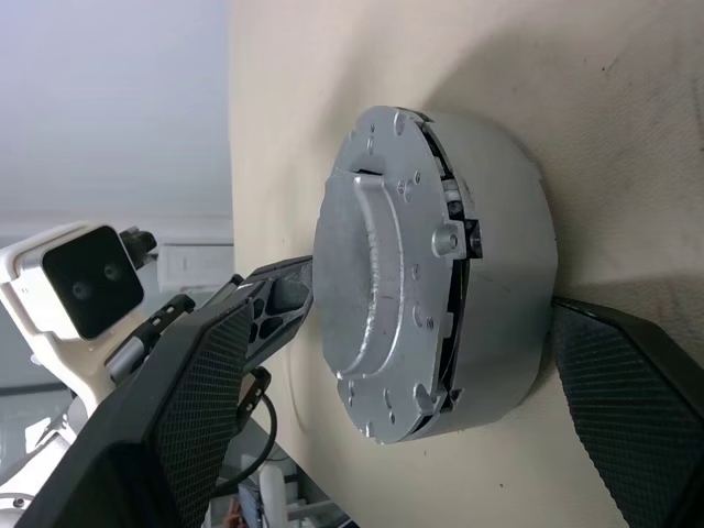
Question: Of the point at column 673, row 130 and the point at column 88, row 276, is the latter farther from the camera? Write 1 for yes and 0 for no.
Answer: 1

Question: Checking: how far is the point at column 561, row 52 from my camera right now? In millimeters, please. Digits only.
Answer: 92

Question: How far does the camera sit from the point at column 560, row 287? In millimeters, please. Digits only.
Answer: 100

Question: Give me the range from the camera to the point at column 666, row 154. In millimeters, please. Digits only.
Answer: 76

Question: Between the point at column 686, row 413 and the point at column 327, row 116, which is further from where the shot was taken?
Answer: point at column 327, row 116

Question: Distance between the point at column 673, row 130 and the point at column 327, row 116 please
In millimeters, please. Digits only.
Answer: 165

